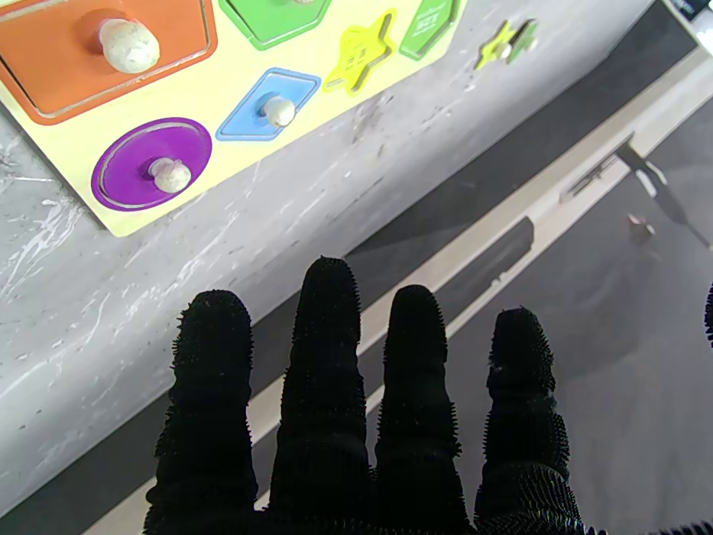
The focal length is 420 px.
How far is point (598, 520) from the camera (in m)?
0.55
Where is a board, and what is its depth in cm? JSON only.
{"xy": [158, 89], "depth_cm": 14.1}
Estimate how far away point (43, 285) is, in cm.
18.0
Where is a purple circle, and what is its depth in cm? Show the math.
Location: (172, 137)
Opposite edges: (93, 193), (209, 135)
Size in pixels = √((209 - 93)² + (193 - 135)²) = 130 px
True size ≈ 4.9 cm
Distance from the camera = focal length × true size / size in pixels = 420 × 4.9 / 130 = 15.8 cm
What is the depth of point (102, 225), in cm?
17.9
